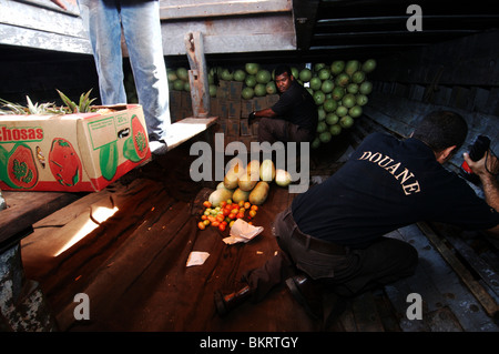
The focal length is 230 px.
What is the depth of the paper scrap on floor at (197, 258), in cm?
326.4
